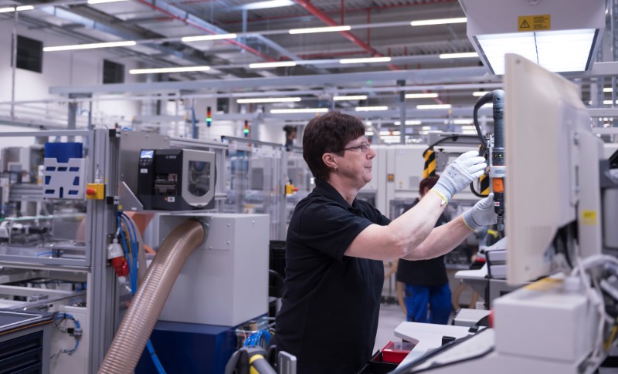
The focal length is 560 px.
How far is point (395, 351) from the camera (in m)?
1.945
